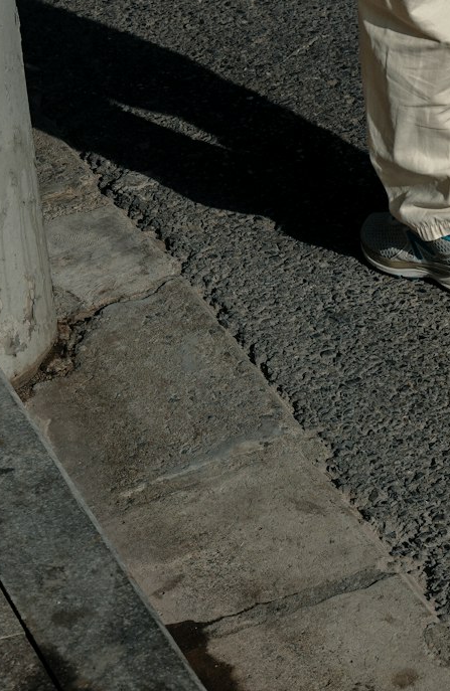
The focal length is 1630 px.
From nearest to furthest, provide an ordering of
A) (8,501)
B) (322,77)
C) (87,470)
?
(8,501)
(87,470)
(322,77)

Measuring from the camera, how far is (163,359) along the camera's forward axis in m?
3.97

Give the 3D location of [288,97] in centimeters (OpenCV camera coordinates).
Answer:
(20, -76, 506)

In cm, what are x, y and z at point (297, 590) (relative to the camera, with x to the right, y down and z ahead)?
(14, 49, 320)

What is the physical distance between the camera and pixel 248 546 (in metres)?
3.33

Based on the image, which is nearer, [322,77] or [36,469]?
[36,469]

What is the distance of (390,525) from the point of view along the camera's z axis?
3350mm

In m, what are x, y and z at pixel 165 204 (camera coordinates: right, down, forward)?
(-0.17, -0.39, 4.60)

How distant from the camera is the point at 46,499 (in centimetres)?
306

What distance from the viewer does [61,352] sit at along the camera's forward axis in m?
4.02

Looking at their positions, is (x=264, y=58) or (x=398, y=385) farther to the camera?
(x=264, y=58)

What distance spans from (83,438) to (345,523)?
27.0 inches

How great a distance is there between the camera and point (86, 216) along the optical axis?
460 cm

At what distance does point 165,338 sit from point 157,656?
4.86 ft

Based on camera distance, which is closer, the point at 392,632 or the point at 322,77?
the point at 392,632

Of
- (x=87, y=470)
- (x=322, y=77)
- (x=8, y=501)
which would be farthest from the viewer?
(x=322, y=77)

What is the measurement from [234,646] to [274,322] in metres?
1.17

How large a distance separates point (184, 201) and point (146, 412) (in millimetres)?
1008

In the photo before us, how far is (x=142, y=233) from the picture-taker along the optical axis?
177 inches

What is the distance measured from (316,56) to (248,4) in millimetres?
488

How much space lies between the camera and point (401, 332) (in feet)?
13.1

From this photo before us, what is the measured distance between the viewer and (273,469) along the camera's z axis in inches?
140

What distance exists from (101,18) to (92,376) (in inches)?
82.5
